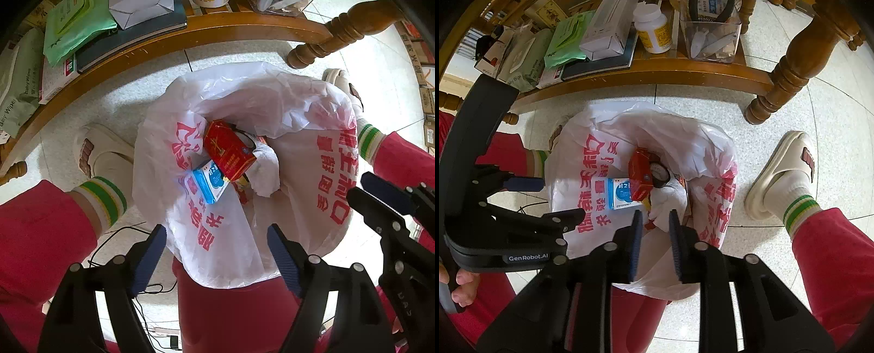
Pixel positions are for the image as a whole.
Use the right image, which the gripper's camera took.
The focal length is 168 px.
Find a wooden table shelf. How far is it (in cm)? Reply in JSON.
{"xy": [657, 70], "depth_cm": 22.9}
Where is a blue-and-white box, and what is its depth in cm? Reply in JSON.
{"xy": [621, 192], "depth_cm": 31.9}
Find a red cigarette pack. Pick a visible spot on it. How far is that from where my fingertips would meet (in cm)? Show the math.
Where the fingertips would meet: pixel (658, 220), depth: about 12.9 cm
Red cigarette pack: pixel (638, 174), depth: about 30.0 cm
Ahead = object depth - fingertip depth = 30.0 - 12.9 = 17.1 cm
Right of the fingertips: about -3.3 cm
Down from the fingertips: about -3.8 cm
Total distance = sqrt(ahead^2 + right^2 + down^2) = sqrt(17.1^2 + (-3.3)^2 + (-3.8)^2) = 17.8 cm
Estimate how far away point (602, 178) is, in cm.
29.1
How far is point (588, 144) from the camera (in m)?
0.23
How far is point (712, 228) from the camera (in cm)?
19.0
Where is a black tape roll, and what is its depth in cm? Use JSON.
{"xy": [661, 174], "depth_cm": 33.3}
